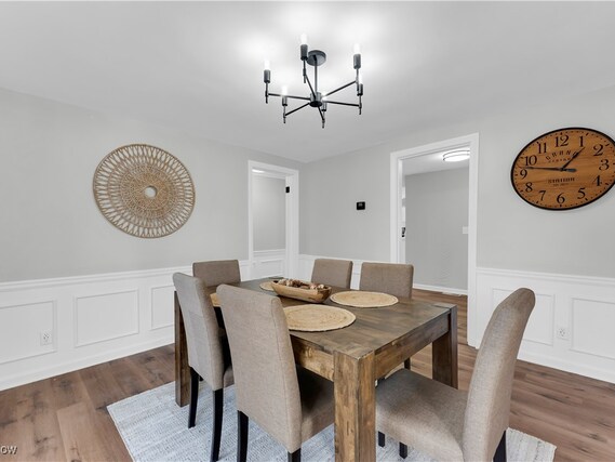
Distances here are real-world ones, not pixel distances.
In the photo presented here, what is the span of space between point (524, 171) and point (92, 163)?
387 centimetres

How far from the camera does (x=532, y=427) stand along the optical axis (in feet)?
5.84

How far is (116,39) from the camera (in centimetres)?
163

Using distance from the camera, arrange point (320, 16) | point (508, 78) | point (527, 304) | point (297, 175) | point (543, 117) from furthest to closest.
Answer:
point (297, 175) → point (543, 117) → point (508, 78) → point (320, 16) → point (527, 304)

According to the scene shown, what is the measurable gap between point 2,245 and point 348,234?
11.3 feet

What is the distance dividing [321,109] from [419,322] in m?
1.33

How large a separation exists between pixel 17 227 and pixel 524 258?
4.26 m

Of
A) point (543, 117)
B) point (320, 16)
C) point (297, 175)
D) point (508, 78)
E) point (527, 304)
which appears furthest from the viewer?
point (297, 175)

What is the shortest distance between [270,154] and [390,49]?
99.1 inches

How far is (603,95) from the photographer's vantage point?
2297 millimetres

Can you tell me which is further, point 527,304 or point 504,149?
point 504,149

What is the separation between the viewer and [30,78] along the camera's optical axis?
205cm

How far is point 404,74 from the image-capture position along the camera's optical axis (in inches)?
80.3

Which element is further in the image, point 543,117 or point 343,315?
point 543,117

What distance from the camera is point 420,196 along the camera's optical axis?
576 cm

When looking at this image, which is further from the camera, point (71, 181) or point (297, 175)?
point (297, 175)

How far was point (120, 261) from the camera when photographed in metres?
2.77

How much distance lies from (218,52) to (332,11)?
28.9 inches

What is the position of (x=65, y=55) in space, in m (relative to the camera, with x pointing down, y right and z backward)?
(-1.08, -1.50, -1.78)

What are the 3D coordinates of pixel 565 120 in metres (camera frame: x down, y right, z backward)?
(-0.91, 2.14, -2.46)

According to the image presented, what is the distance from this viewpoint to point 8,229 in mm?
2210

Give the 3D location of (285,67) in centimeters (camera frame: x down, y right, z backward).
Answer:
(-108, -15, -193)

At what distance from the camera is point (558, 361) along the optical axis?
98.5 inches
